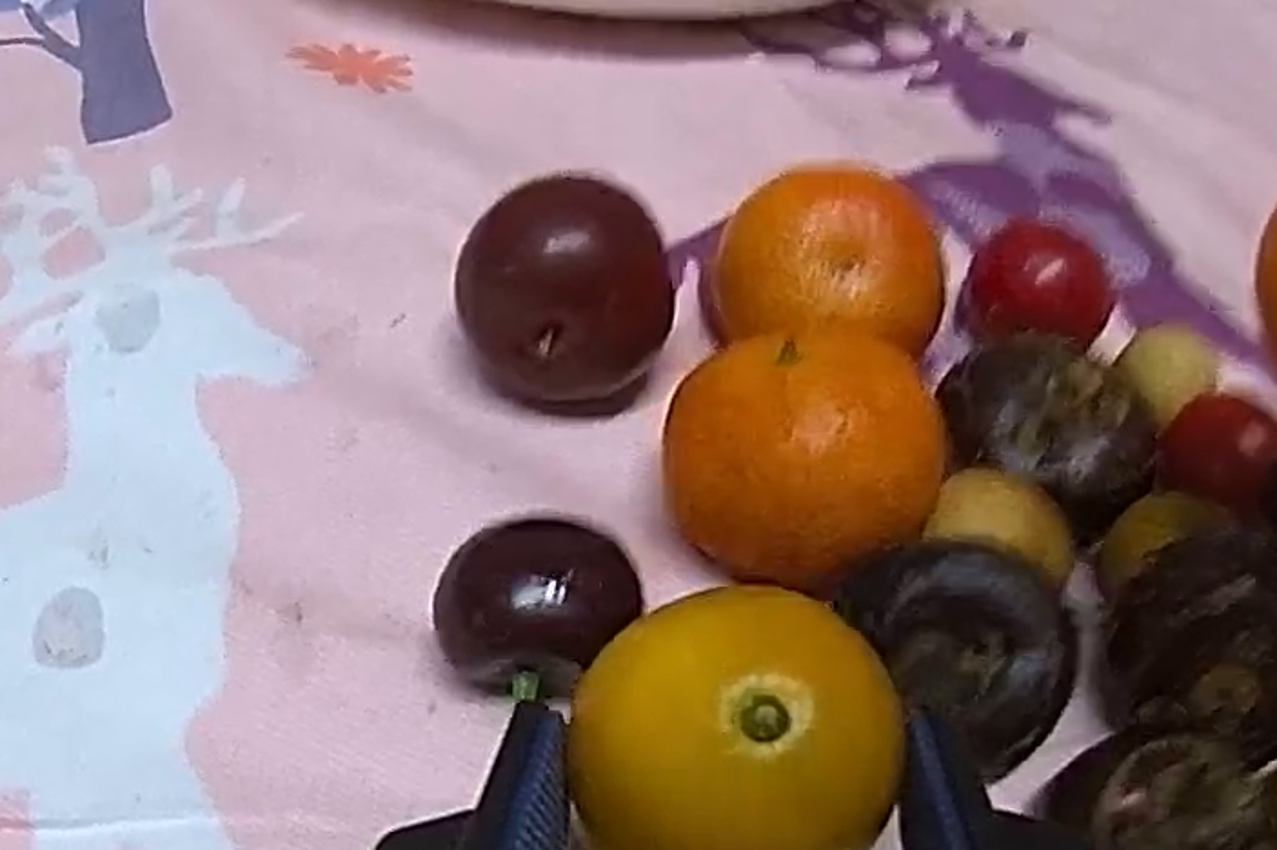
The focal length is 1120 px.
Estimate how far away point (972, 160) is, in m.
0.273
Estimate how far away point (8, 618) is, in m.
0.148
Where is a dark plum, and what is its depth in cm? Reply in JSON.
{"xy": [536, 596], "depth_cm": 14.7}
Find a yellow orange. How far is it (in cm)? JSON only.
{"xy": [736, 743], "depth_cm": 10.4}
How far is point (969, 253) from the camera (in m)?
0.245
